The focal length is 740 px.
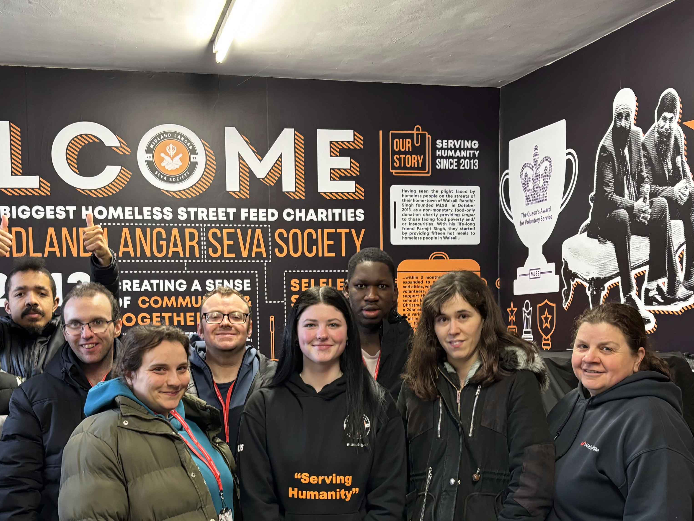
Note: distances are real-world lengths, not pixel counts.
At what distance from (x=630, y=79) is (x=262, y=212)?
2.38 m

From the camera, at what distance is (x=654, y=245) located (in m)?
3.88

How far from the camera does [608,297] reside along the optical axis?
428cm

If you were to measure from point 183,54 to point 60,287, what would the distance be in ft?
5.41

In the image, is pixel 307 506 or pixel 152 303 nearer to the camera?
pixel 307 506

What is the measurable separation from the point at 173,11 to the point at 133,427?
2.57 m

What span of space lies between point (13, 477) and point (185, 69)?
322 cm

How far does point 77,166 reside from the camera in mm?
4664

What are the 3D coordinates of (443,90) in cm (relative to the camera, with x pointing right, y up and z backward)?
(68, 121, -533)

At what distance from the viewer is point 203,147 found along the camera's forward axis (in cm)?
487

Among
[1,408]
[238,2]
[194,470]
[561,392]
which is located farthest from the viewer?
[238,2]

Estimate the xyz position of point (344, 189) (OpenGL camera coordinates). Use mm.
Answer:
(-23, 491, -5150)

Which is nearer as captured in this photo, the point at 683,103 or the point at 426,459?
the point at 426,459

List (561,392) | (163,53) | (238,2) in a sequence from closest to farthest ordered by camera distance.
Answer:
(561,392)
(238,2)
(163,53)

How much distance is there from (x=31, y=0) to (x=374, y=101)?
7.76 feet

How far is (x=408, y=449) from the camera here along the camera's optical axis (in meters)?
2.25

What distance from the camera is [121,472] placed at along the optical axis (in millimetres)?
1866

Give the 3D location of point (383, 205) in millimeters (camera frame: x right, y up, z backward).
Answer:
(256, 388, -5228)

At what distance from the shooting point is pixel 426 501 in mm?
2181

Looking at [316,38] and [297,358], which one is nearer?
[297,358]

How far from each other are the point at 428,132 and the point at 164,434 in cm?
375

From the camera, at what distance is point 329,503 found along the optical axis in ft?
6.96

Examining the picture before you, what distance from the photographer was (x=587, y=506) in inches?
78.7
